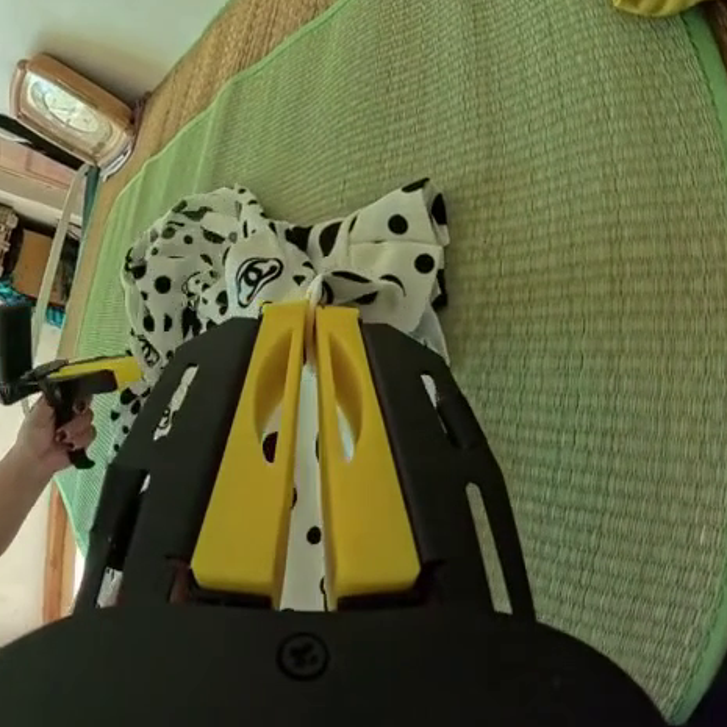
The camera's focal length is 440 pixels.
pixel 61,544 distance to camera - 2.885 metres
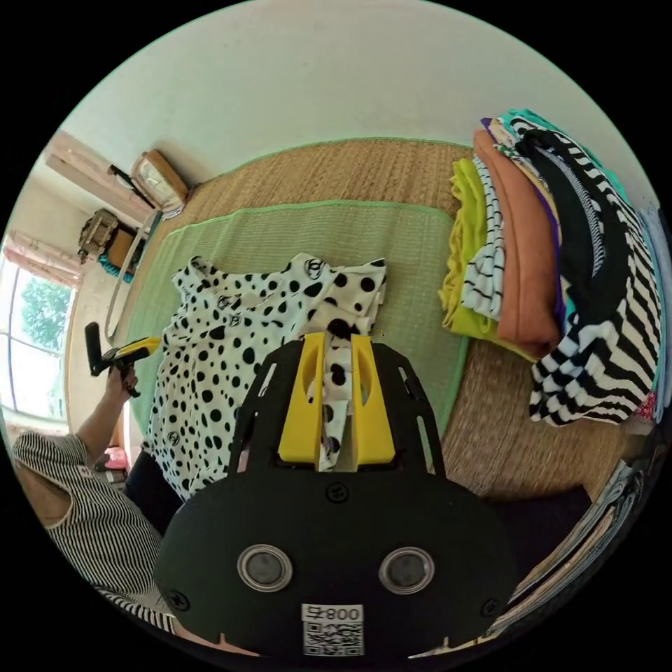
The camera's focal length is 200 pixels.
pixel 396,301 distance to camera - 0.253 metres
